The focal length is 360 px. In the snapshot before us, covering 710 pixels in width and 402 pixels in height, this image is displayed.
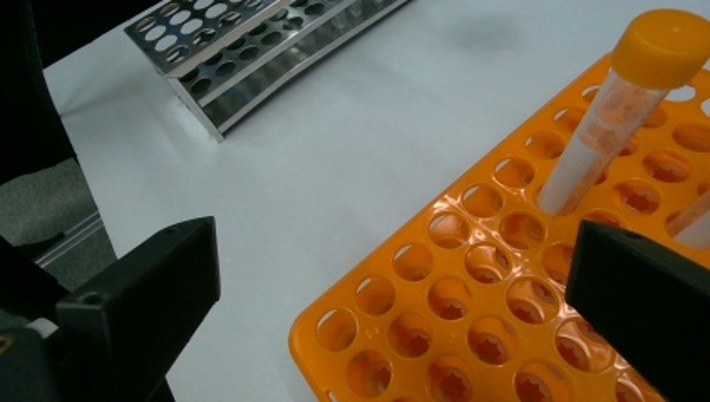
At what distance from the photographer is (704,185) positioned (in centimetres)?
15.3

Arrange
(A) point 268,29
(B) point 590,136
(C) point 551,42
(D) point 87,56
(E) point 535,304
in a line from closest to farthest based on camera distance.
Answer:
(B) point 590,136, (E) point 535,304, (C) point 551,42, (A) point 268,29, (D) point 87,56

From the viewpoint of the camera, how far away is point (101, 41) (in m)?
0.47

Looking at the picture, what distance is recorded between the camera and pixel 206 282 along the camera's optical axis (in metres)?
0.09

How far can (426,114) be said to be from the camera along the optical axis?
27.5 centimetres

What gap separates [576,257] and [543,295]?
0.07 metres

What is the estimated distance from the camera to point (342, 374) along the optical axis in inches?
5.69

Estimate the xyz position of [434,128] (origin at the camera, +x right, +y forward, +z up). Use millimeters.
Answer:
(59, 266, 54)

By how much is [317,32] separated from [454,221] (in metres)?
0.24

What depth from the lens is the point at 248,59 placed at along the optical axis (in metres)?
0.30

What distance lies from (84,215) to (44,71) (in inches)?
42.49

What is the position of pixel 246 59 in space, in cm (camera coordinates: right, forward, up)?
(-8.9, 30.3, 12.0)

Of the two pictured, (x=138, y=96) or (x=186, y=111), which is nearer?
(x=186, y=111)

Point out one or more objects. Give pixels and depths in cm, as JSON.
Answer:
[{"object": "metal tube rack", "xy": [253, 51], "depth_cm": 30.3}, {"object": "orange-capped tube", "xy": [622, 109], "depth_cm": 10.9}, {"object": "orange tube rack", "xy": [504, 285], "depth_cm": 14.9}]

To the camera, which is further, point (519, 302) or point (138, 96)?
point (138, 96)

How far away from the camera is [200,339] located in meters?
0.22

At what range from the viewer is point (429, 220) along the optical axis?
17.2 centimetres

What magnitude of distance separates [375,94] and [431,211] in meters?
0.16
